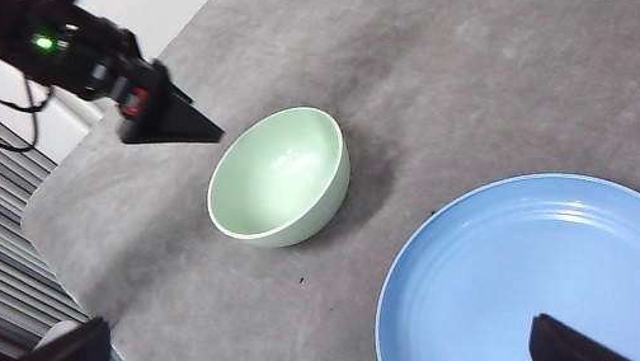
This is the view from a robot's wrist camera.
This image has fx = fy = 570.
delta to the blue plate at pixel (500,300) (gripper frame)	Right by 117 mm; down by 126 mm; forward by 219 mm
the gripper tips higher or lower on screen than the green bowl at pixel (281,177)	Lower
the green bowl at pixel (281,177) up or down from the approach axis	Down
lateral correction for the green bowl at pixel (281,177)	Left by 37 mm
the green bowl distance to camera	550 mm
